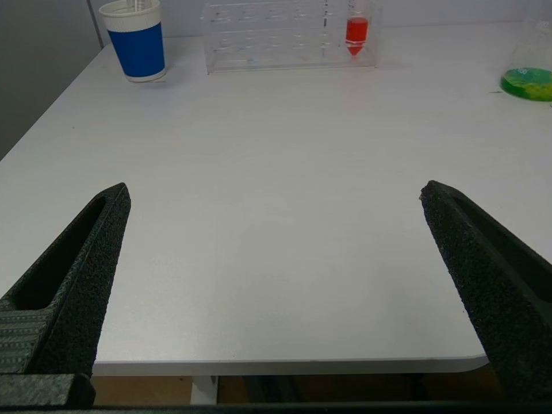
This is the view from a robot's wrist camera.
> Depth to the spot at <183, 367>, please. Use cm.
Around 22.3 centimetres
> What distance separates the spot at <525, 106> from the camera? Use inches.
Around 17.6 inches
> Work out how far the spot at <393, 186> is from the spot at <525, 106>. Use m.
Around 0.230 metres
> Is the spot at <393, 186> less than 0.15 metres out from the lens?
Nope
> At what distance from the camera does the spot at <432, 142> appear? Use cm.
Around 39.5 centimetres
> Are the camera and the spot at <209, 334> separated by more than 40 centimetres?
Nope
